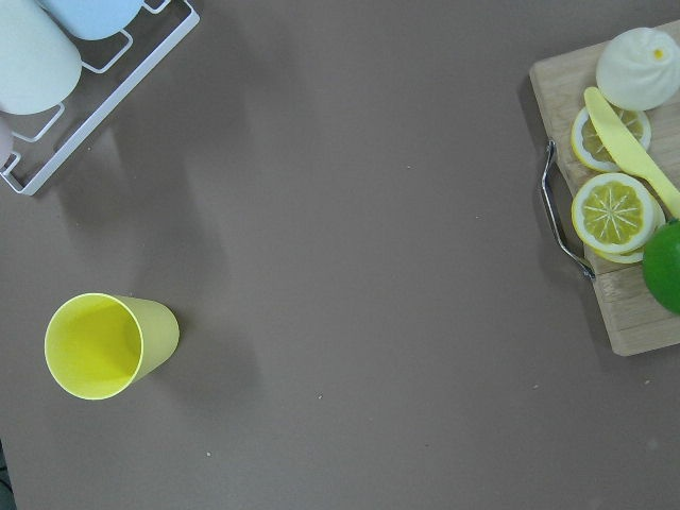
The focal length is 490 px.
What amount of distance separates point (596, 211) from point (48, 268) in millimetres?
464

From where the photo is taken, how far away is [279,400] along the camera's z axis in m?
0.416

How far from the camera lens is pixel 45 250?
449mm

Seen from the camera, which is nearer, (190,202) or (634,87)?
(634,87)

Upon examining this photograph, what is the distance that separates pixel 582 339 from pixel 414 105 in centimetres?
23.3

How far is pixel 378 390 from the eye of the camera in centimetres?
40.6

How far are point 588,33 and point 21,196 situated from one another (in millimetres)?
514

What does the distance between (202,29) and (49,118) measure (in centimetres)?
16.2

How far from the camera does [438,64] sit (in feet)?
1.355

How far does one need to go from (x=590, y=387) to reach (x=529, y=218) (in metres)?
0.141

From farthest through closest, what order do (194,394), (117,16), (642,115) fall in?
(194,394) → (642,115) → (117,16)

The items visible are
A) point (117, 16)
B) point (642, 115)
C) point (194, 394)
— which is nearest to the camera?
point (117, 16)

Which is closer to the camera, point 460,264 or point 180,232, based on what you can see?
point 460,264

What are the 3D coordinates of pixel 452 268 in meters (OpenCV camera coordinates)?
(0.092, 0.009, 0.404)

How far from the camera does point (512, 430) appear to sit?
393mm

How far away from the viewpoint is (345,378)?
410 mm

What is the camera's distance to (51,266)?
1.467 feet

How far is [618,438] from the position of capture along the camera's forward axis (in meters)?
0.383

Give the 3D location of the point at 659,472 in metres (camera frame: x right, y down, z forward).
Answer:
(0.247, 0.166, 0.378)

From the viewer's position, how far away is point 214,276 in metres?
0.428

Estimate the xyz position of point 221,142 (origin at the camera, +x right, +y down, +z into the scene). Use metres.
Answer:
(-0.104, -0.100, 0.433)

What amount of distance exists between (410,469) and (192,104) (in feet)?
1.189

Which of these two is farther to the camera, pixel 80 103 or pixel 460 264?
pixel 80 103
